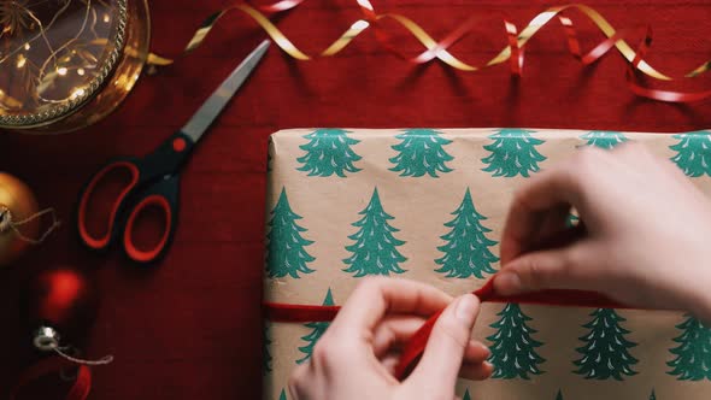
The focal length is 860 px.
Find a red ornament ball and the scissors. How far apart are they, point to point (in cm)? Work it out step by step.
Red ornament ball: at (62, 303), depth ≈ 65.6 cm
Scissors: at (156, 177), depth ≈ 70.4 cm
Offset in the image plane ≈ 11.4 cm
Depth offset = 70.4 − 65.6 = 4.8 cm
Total distance = √(offset in the image plane² + depth offset²) = √(11.4² + 4.8²) = 12.4 cm
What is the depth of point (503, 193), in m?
0.600
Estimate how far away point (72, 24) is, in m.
0.667
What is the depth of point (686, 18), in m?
0.707
